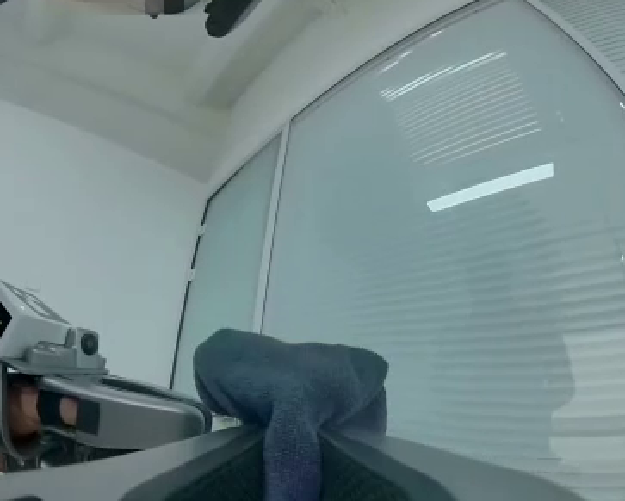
Query: How far from the camera would you say the cloth located at (293, 422) is?
Result: 8.3 cm
Query: whats closer to the camera the surface at (142, 470) or the surface at (505, 169)
Result: the surface at (142, 470)
Query: nearer the camera? the surface at (331, 432) or the surface at (200, 73)
Result: the surface at (331, 432)
Query: The surface at (260, 253) nearer to the lens than the surface at (482, 236)? Reply YES or NO.
Result: NO
Query: How far apart are the cloth located at (293, 422) and the surface at (505, 169) in real space, point to point?
Result: 60.2 cm
Query: Estimate the distance that separates the surface at (200, 73) and the surface at (142, 470).
Result: 269.0 cm
Query: So how far away from us is the surface at (142, 173) in this picture?
Result: 160.2 cm
